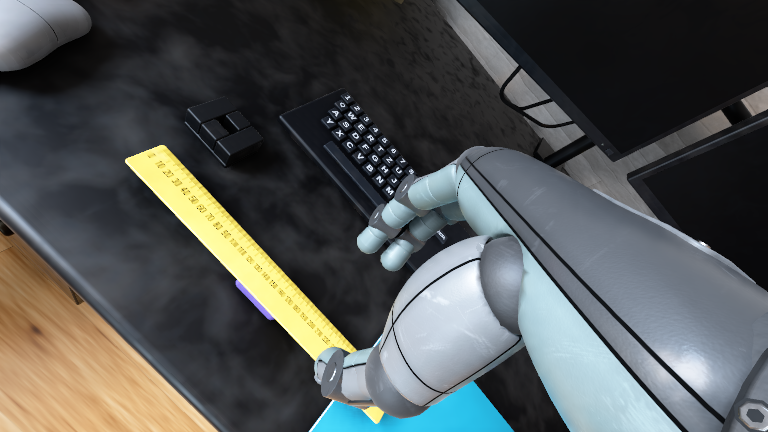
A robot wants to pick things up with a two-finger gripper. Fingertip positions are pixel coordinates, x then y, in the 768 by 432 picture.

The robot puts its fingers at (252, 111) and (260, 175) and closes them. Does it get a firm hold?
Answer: No

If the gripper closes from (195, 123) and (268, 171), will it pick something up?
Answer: No

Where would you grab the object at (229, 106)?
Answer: [[200, 166], [261, 132]]

